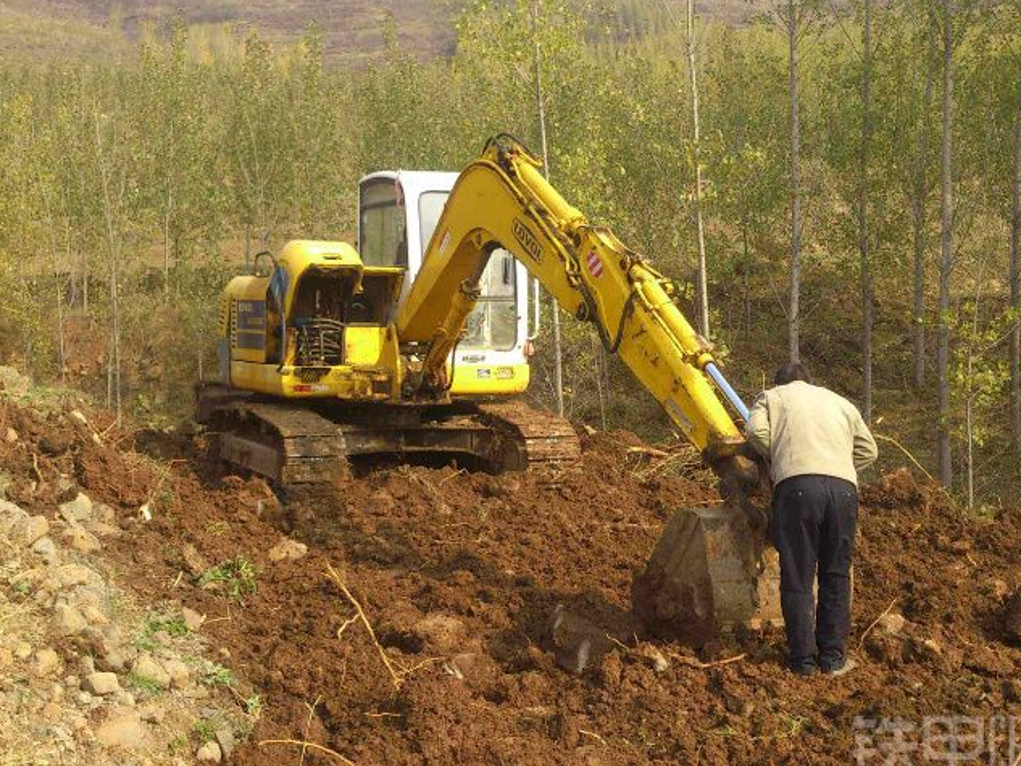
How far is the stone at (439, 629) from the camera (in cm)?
704.3
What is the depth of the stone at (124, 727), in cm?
590.8
